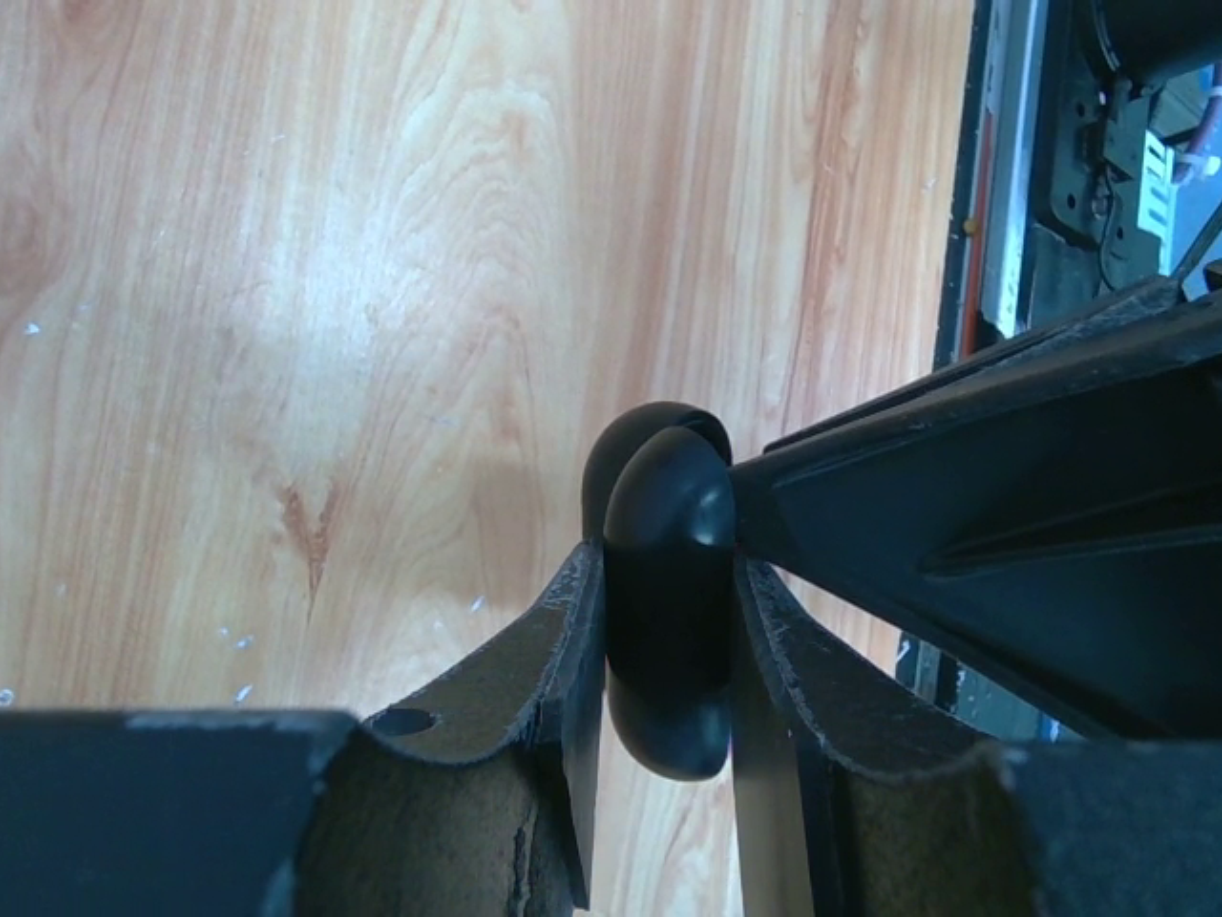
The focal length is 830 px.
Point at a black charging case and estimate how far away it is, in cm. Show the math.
Position in the image: (669, 593)
Edges: (669, 428), (669, 778)
Apparent size = 778 - 428 = 350 px
Real size: about 6.0 cm
Depth = focal length * real size / apparent size = 830 * 6.0 / 350 = 14.2 cm
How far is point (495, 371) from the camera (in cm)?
20.7
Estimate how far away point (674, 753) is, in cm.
14.0
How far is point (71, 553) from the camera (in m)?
0.158
